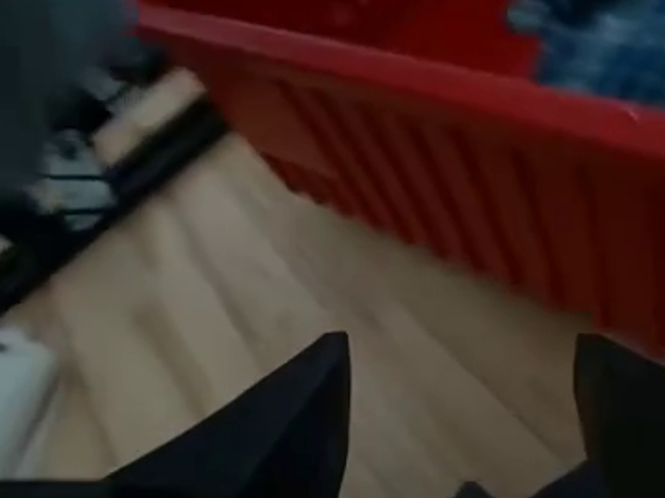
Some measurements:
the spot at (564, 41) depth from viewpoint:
17.2 inches
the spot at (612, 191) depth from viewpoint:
8.2 inches
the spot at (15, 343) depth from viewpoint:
23.8 inches
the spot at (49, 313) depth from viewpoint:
26.0 inches
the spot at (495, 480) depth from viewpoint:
14.6 inches
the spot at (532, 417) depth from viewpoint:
15.0 inches
